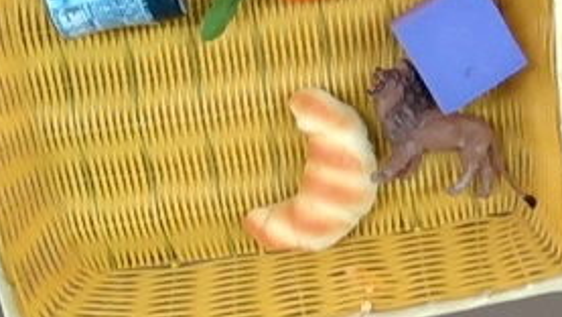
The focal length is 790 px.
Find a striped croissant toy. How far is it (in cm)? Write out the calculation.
Pixel: (339, 189)
Edge pixels: (294, 249), (349, 107)
Size in pixels = √((349 − 294)² + (249 − 107)²) = 152 px
Physical size ≈ 10.4 cm
Depth = focal length × physical size ÷ size in pixels = 790 × 10.4 ÷ 152 = 54.1 cm
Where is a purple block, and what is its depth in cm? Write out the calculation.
Pixel: (455, 37)
Edge pixels: (418, 68), (501, 18)
Size in pixels = √((501 − 418)² + (68 − 18)²) = 97 px
Physical size ≈ 5.7 cm
Depth = focal length × physical size ÷ size in pixels = 790 × 5.7 ÷ 97 = 46.4 cm
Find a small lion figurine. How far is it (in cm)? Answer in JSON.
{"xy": [414, 127], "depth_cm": 51.1}
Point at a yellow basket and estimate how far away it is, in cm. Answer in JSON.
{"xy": [118, 149], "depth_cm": 54.7}
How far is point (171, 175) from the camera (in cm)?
55.1
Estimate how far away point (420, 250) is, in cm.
54.7
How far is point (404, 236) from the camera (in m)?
0.56
